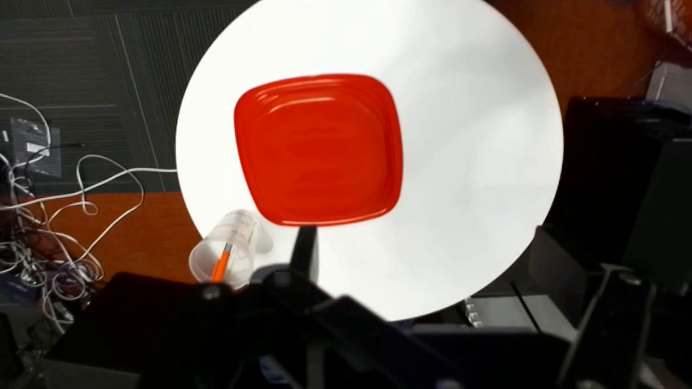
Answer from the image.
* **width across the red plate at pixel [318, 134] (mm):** 254
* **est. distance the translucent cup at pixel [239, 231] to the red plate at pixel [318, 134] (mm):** 189
